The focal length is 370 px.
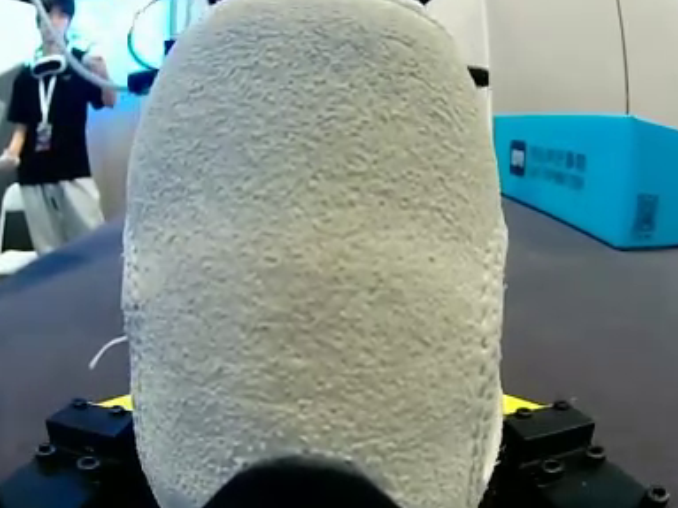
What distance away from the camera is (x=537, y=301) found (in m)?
0.227

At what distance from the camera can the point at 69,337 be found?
183mm

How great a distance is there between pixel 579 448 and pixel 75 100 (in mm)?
1671

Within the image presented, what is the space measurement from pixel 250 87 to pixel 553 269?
303 millimetres

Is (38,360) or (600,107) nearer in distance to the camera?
(38,360)

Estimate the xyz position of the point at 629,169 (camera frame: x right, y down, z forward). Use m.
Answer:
(0.303, -0.086, 0.294)

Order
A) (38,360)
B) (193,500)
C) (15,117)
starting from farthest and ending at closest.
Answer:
(15,117) > (38,360) > (193,500)

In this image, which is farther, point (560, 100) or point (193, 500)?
point (560, 100)

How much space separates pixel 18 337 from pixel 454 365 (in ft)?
0.859

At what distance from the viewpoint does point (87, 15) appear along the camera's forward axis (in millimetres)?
1391

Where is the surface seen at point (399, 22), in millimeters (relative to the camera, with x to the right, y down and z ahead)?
(11, -39, 54)

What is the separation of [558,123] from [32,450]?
58.0cm

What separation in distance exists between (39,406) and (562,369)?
255 mm

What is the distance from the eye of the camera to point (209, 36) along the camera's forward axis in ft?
0.171

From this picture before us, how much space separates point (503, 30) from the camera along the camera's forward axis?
1.564m

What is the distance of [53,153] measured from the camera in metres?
1.109

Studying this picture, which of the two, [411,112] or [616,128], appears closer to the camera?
[411,112]

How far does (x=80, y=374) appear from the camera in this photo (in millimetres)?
152

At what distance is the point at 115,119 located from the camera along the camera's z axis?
170.5 cm

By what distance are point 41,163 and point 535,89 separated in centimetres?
229.0

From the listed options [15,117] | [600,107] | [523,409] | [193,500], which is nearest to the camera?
[193,500]

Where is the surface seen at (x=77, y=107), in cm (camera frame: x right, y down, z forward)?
(-104.7, -59.3, 114.3)

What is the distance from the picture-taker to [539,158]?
1.554ft
